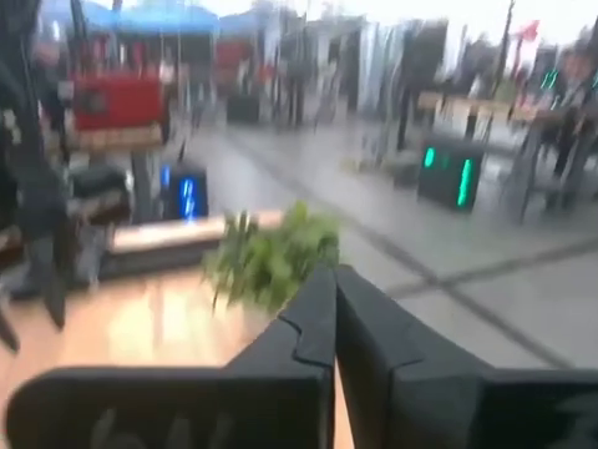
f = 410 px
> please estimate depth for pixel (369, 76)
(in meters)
4.83 m.
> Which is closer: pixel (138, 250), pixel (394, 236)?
Pixel (138, 250).
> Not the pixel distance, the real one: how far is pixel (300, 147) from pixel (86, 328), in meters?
4.70 m.
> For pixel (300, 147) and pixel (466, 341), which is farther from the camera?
Pixel (300, 147).
